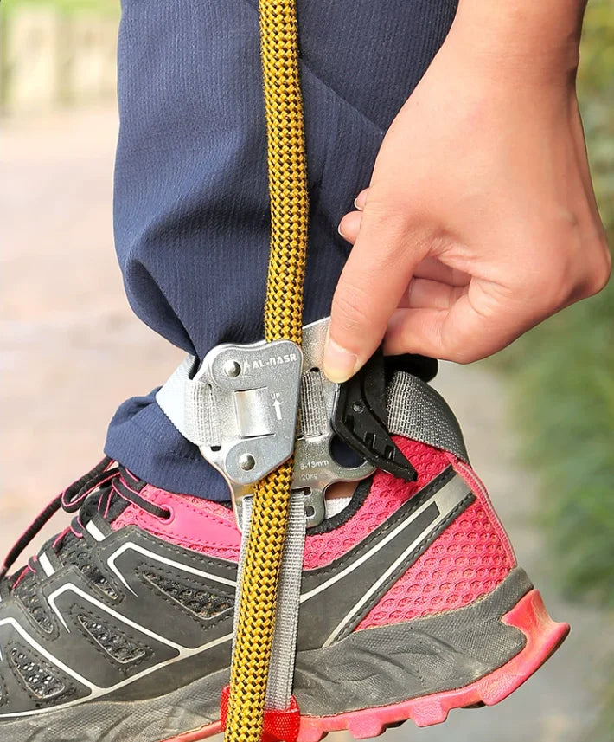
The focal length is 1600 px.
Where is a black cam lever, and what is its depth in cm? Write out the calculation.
Pixel: (370, 420)
Endpoints: (356, 373), (391, 474)
Span in the image = sqrt((391 - 356)^2 + (474 - 373)^2) = 107 px
Real span: about 3.5 cm
Distance = focal length * real span / span in the image = 1600 * 3.5 / 107 = 52.3 cm
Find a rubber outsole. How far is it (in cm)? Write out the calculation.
Pixel: (444, 700)
Endpoints: (168, 738), (566, 635)
Span in the image = sqrt((566 - 168)^2 + (738 - 635)^2) = 411 px
Real span: about 13.9 cm
Distance = focal length * real span / span in the image = 1600 * 13.9 / 411 = 54.1 cm
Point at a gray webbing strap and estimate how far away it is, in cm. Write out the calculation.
Pixel: (314, 413)
Endpoints: (156, 400), (457, 421)
Span in the image = sqrt((457 - 156)^2 + (421 - 400)^2) = 302 px
Real span: about 10.0 cm
Distance = focal length * real span / span in the image = 1600 * 10.0 / 302 = 53.0 cm
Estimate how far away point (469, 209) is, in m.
0.464
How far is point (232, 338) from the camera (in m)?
0.515
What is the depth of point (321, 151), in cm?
50.0
